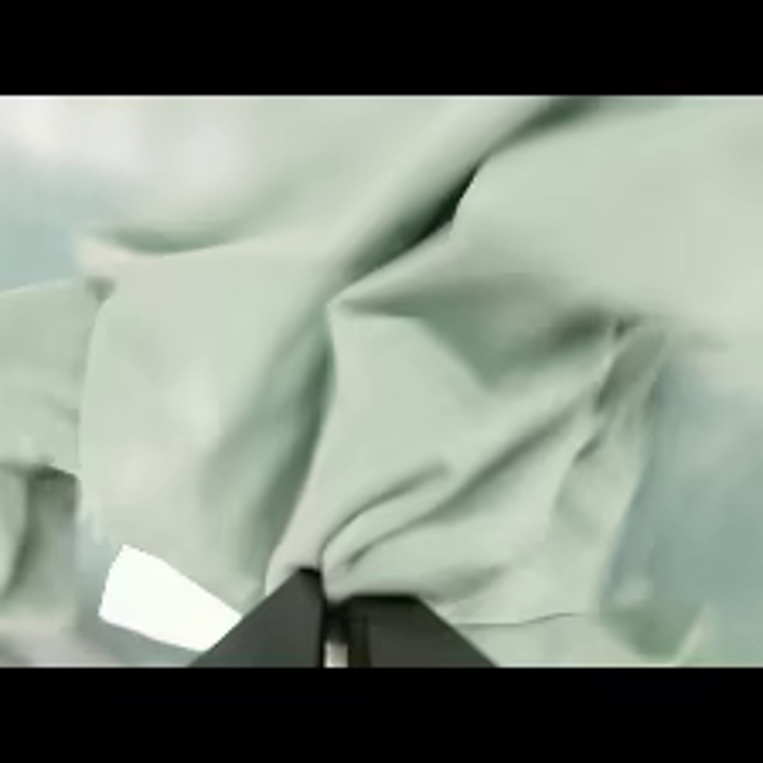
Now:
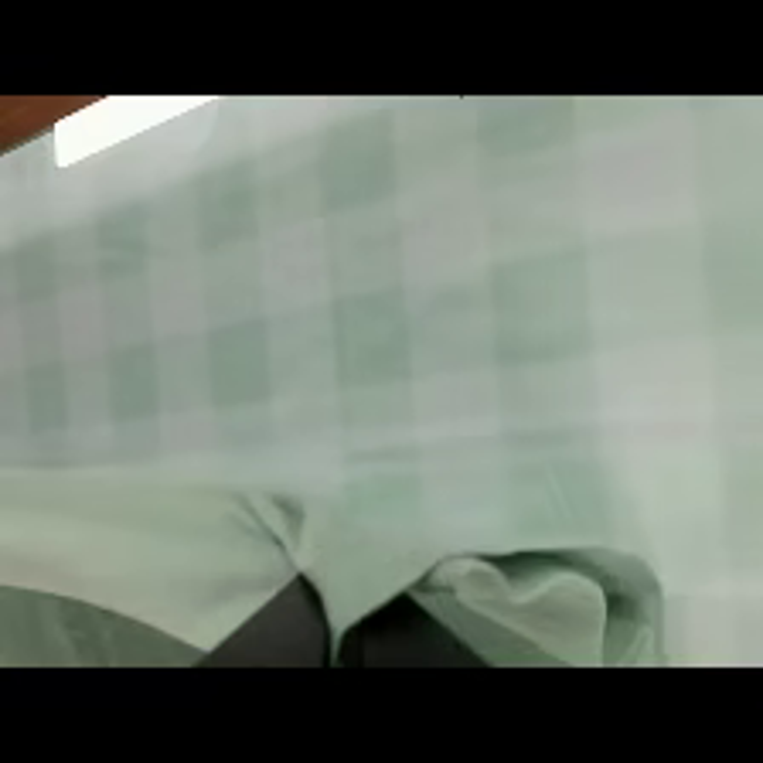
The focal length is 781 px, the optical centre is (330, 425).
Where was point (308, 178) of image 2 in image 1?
out of view
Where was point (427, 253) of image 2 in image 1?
out of view
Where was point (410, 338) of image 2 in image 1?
out of view
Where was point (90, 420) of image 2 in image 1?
out of view
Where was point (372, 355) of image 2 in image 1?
out of view
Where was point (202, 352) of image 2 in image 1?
out of view
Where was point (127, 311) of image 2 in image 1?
out of view
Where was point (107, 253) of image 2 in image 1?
out of view
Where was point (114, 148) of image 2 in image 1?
out of view
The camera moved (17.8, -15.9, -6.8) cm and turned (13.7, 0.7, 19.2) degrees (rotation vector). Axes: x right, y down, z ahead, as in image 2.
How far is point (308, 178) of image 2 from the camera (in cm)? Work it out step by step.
In image 1: out of view, so can't triangulate
Depth by eye ≈ 36.3 cm
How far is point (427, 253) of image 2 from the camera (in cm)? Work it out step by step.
In image 1: out of view, so can't triangulate
Depth by eye ≈ 32.8 cm
